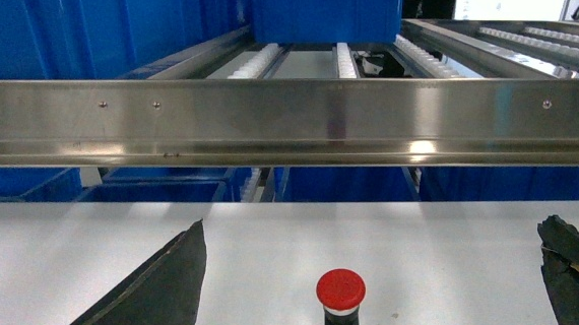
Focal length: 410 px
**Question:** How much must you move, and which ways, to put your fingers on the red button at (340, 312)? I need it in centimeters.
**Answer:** left by 0.2, down by 18.9, forward by 13.0

